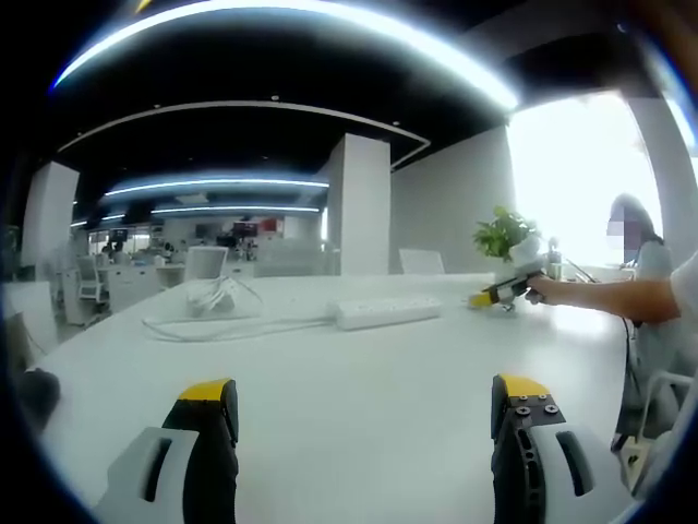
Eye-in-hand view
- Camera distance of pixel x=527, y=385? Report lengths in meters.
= 0.08
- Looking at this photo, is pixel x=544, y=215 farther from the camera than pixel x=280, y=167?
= No.
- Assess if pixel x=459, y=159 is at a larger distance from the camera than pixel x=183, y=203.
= No.
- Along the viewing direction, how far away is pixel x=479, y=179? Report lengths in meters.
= 2.36
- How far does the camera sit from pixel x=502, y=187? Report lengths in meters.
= 2.07
